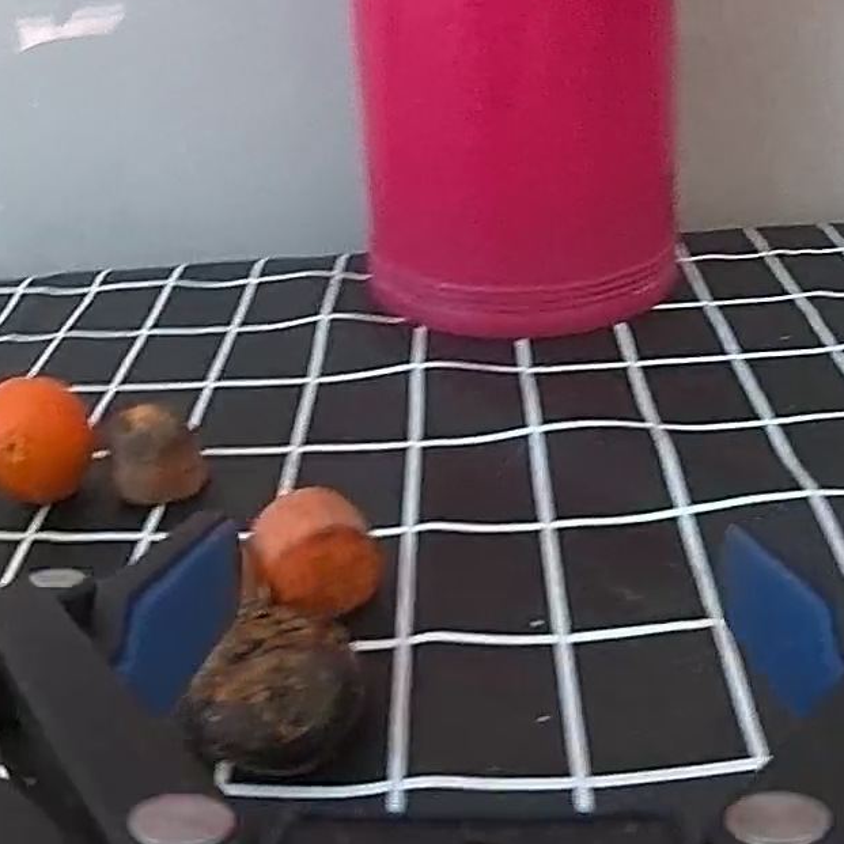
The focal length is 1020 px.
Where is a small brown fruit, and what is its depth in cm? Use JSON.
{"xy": [155, 458], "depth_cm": 28.9}
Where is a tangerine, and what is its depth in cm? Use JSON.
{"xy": [27, 427], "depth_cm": 27.8}
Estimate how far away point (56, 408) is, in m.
0.285
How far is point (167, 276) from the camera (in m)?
0.463
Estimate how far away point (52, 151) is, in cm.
48.9
